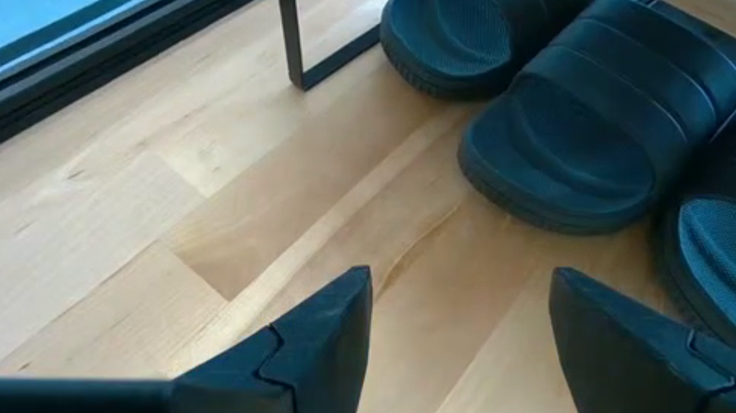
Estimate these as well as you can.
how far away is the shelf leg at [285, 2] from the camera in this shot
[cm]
around 24.1 centimeters
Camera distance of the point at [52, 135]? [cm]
around 25.4 centimeters
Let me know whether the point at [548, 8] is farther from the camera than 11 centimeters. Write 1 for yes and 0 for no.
1
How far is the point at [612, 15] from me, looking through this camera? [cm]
around 25.5 centimeters
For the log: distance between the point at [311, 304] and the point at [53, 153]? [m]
around 0.221 meters
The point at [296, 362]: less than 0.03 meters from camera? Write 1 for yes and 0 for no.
0
